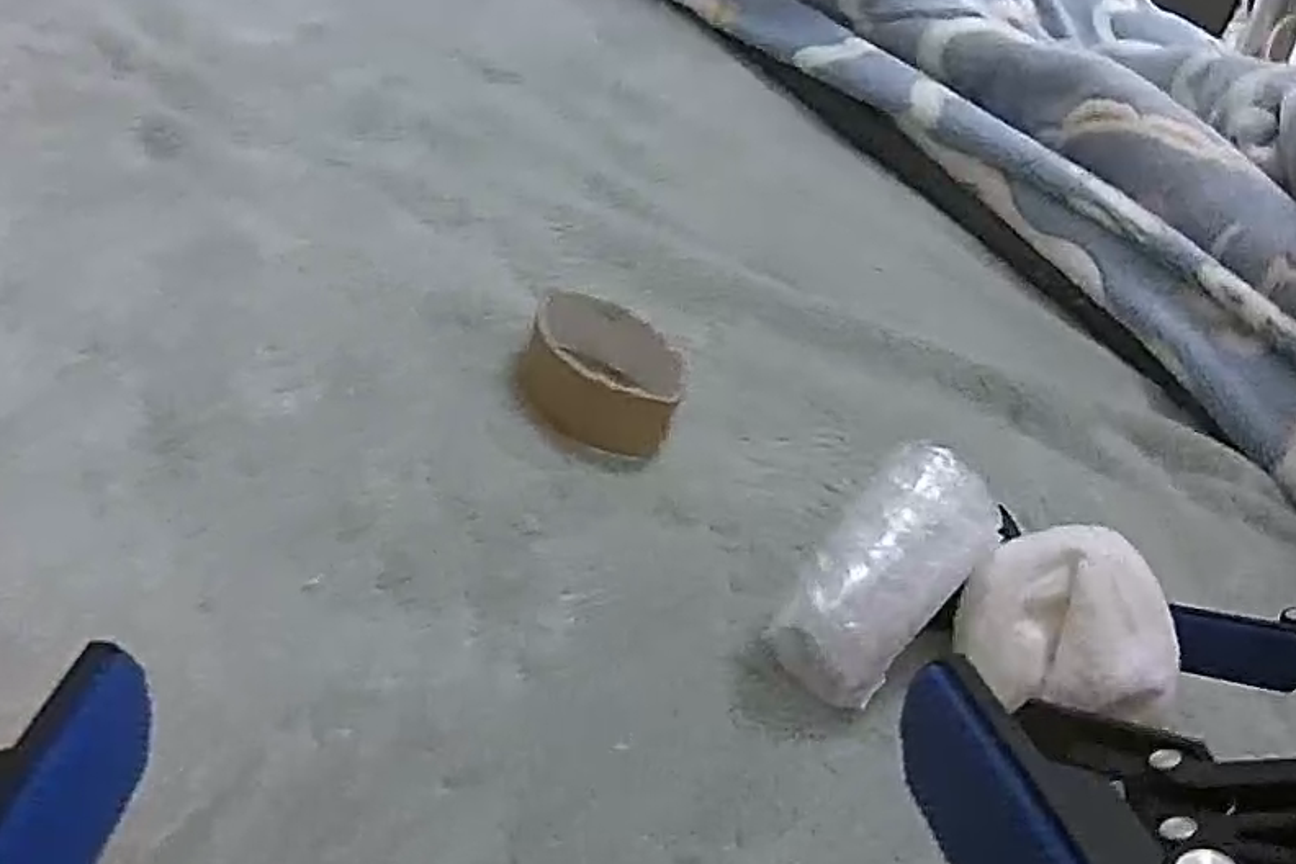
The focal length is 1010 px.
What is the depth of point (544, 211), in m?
0.406
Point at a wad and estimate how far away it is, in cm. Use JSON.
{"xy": [1059, 607], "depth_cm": 21.2}
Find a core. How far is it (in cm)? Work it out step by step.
Position in the image: (601, 395)
Opposite edges: (522, 348), (679, 405)
Span in the image = sqrt((679 - 522)^2 + (405 - 348)^2) = 167 px
True span ≈ 5.0 cm
Distance from the camera = focal length * true span / span in the image = 1010 * 5.0 / 167 = 30.2 cm
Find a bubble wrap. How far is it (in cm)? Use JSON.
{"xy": [879, 583], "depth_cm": 22.7}
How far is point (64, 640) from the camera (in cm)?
21.5
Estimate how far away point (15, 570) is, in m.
0.228
